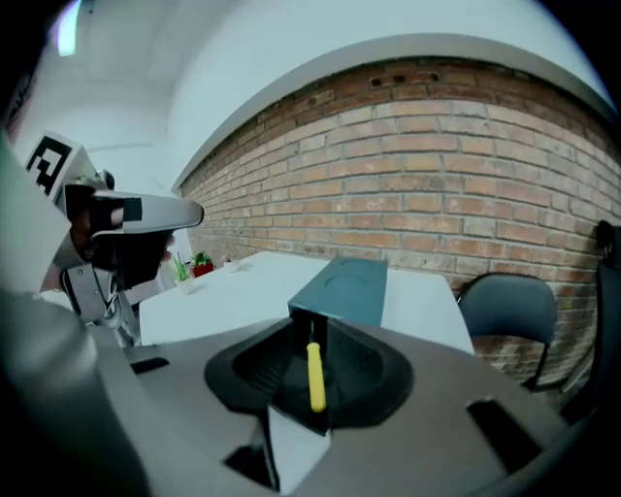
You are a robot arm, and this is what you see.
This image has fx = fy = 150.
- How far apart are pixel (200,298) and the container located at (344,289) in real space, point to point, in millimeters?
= 398
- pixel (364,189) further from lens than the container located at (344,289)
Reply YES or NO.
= YES
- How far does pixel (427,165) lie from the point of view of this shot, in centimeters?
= 31.7
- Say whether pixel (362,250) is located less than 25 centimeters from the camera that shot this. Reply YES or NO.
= NO
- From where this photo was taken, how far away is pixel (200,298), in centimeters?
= 34.9
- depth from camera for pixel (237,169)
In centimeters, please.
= 73.4
